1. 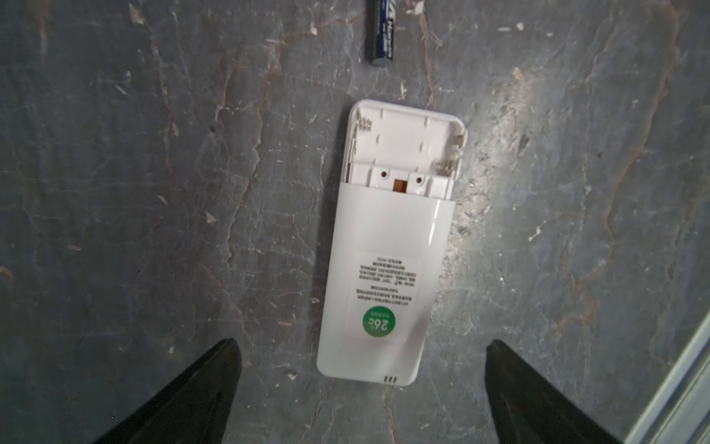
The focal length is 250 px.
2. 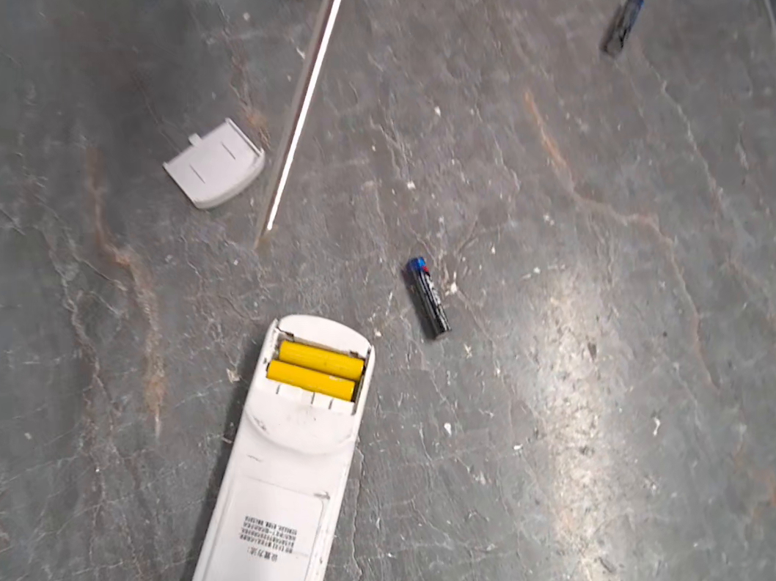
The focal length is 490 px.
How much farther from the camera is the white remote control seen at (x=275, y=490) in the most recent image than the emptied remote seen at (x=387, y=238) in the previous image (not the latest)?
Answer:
0.111 m
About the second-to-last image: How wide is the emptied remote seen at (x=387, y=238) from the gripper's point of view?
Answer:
0.052 m
